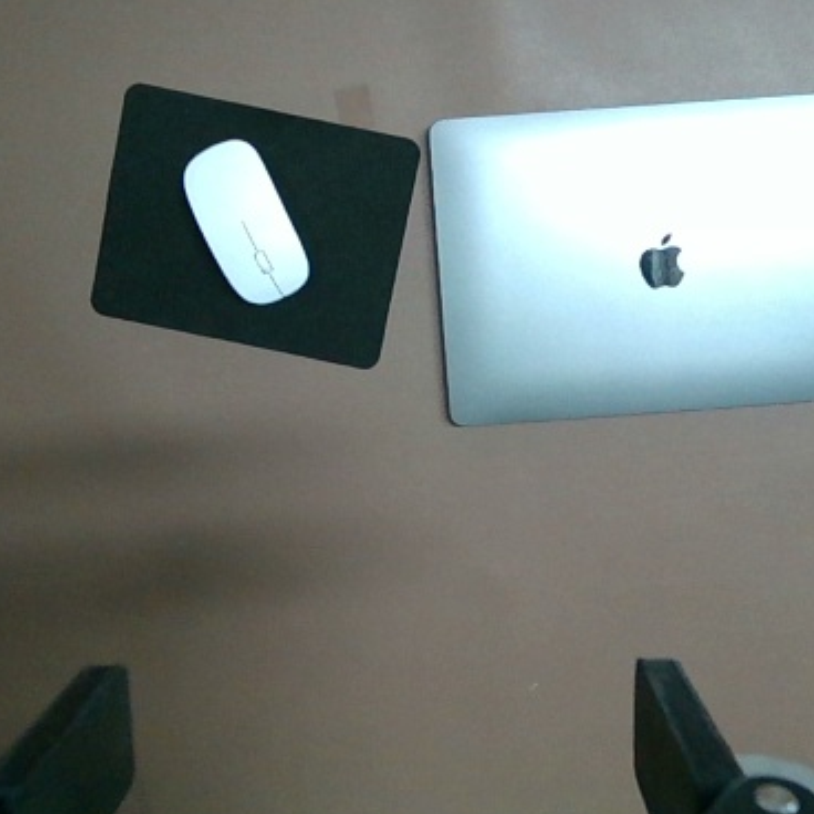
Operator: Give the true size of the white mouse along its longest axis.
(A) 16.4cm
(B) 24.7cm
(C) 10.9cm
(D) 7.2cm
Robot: (C)
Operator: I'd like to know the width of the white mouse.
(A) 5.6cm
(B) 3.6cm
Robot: (A)
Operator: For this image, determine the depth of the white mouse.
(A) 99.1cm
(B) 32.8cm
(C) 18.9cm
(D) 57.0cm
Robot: (D)
